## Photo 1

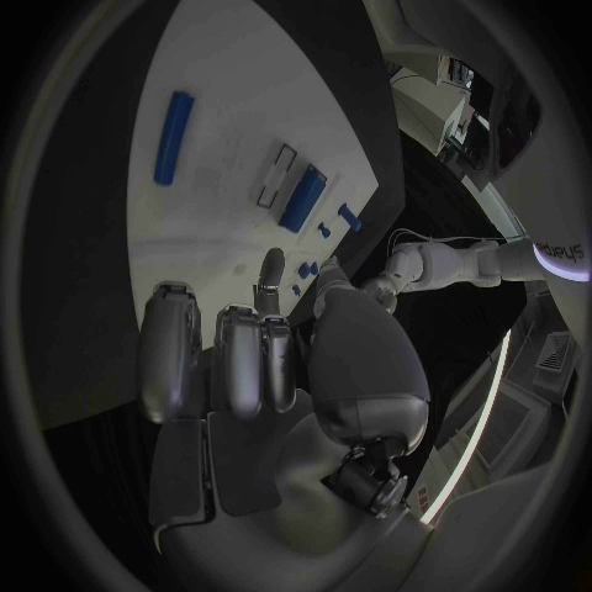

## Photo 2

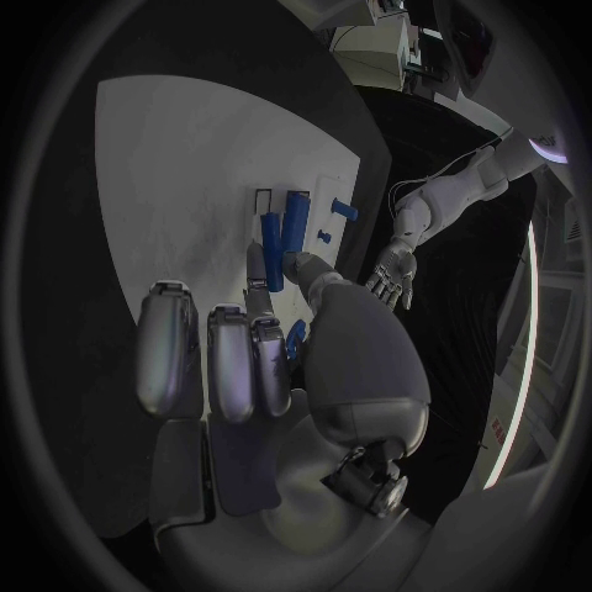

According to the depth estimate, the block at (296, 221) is 7.0 in from the camera.
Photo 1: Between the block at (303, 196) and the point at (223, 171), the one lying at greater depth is the block at (303, 196).
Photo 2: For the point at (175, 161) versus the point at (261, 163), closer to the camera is the point at (175, 161).
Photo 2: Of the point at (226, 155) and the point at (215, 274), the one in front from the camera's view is the point at (226, 155).
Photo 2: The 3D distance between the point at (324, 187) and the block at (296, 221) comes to 3.9 in.
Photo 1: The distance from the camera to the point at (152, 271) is 4.8 in.
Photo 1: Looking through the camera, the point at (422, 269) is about 15.3 in away.
